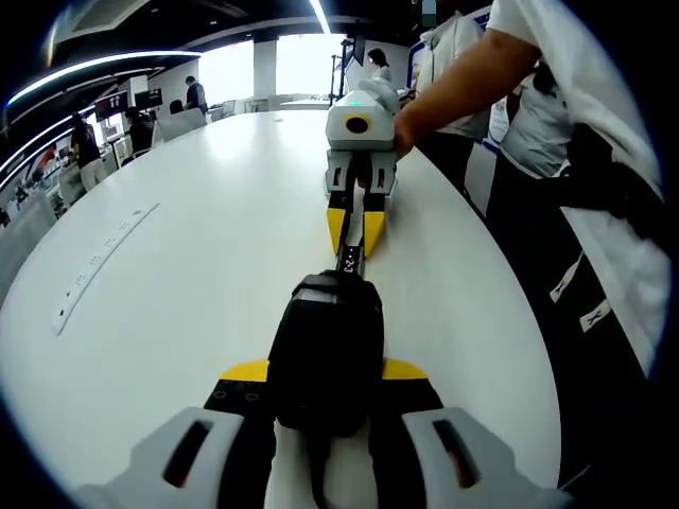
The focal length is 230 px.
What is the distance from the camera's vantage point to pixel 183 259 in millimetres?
212

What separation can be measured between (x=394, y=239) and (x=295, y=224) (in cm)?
12.0

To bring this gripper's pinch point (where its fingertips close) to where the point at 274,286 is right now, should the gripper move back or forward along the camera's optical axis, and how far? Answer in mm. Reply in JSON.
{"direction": "forward", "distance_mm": 80}

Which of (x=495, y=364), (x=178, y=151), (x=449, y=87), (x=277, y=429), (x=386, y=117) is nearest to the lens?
(x=277, y=429)

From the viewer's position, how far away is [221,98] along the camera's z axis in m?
3.91

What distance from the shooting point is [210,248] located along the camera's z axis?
0.747 ft

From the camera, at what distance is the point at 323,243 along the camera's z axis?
0.24 m

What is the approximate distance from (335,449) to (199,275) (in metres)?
0.19

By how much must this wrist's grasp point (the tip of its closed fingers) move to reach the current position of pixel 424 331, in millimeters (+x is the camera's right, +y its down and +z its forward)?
(73, 3, 53)

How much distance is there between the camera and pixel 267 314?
17.3 cm

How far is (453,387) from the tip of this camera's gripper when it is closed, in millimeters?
97

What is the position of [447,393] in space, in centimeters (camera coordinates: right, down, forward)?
(8.4, 10.0, 12.8)

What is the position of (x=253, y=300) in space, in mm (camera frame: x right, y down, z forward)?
(-69, 36, 182)

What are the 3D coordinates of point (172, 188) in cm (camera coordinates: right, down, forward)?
(-32.7, -14.3, 35.5)

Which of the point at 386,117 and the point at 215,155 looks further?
the point at 215,155

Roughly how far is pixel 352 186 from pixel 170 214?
280 millimetres

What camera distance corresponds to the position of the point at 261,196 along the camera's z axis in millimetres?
320

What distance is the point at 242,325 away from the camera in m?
0.16

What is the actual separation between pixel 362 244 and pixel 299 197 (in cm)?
14.1

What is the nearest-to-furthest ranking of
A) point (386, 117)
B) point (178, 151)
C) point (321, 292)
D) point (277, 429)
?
1. point (321, 292)
2. point (277, 429)
3. point (386, 117)
4. point (178, 151)

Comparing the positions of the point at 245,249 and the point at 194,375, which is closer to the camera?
the point at 194,375

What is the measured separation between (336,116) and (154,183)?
466 millimetres

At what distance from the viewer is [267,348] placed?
15.2 centimetres

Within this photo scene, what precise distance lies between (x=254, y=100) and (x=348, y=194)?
18.412ft

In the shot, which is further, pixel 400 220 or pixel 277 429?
pixel 400 220

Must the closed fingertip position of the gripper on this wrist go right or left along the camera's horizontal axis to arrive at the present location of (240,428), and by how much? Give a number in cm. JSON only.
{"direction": "left", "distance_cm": 3.3}

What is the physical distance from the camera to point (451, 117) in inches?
10.28
